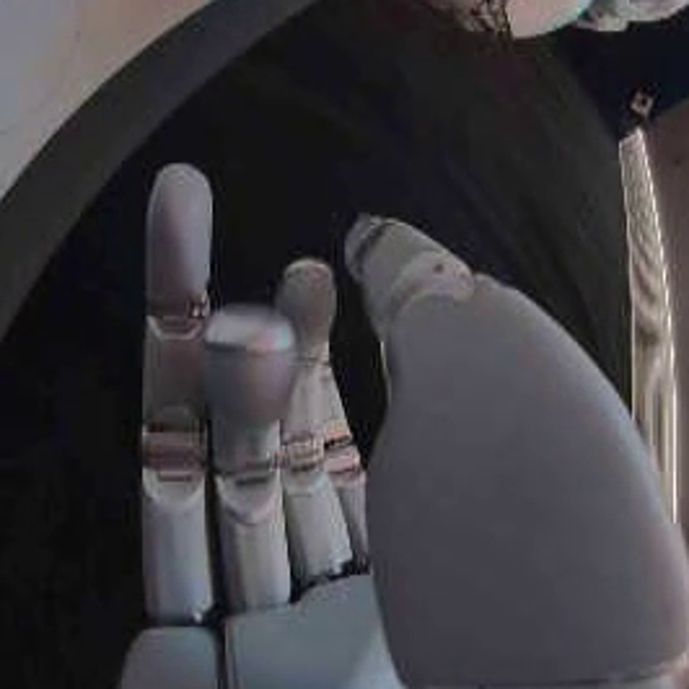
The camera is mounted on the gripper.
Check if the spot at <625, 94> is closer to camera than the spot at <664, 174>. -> no
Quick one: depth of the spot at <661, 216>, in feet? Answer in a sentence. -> From the lens, the spot at <661, 216> is about 6 ft away.
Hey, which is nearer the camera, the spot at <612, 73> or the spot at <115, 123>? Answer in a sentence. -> Between the spot at <612, 73> and the spot at <115, 123>, the one more in the foreground is the spot at <115, 123>.
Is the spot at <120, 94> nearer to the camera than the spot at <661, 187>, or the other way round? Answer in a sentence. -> Looking at the spot at <661, 187> and the spot at <120, 94>, the camera sits closer to the spot at <120, 94>.
